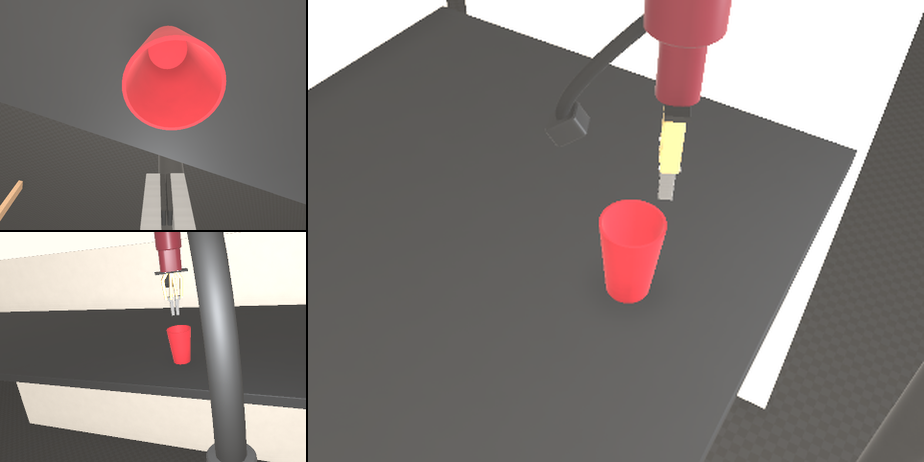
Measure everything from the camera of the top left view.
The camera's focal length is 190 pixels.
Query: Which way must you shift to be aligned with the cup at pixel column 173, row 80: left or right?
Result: right
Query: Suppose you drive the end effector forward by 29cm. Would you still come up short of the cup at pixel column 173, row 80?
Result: no
